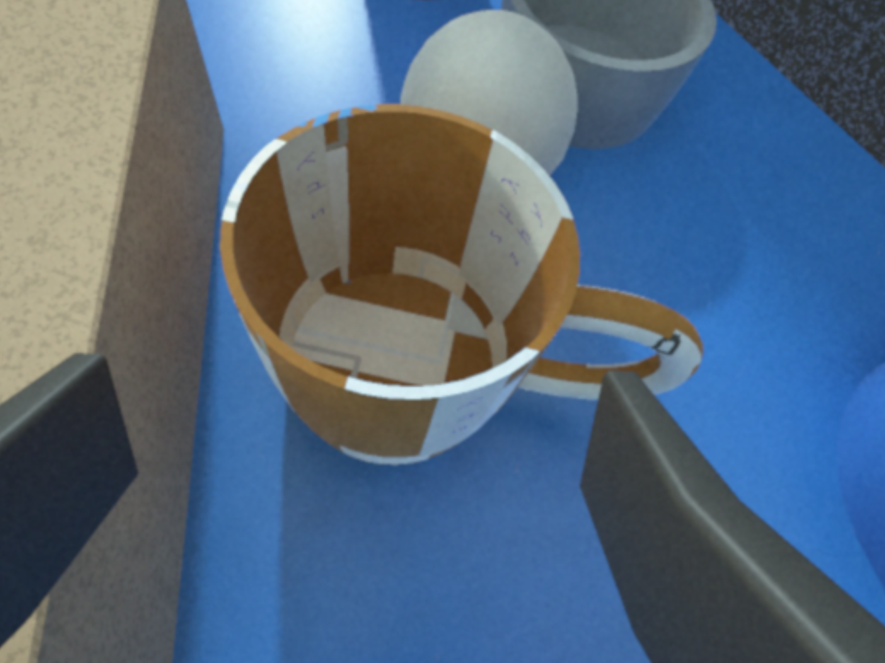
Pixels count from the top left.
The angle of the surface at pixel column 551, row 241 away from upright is 0°.
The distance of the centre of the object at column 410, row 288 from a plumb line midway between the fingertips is 4.5 cm.
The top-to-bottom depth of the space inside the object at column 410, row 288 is 5.9 cm.
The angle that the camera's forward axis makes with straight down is 30°.
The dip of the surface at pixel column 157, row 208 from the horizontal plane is 90°.
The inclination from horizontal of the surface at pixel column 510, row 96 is 38°.
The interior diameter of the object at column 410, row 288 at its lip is 6.9 cm.
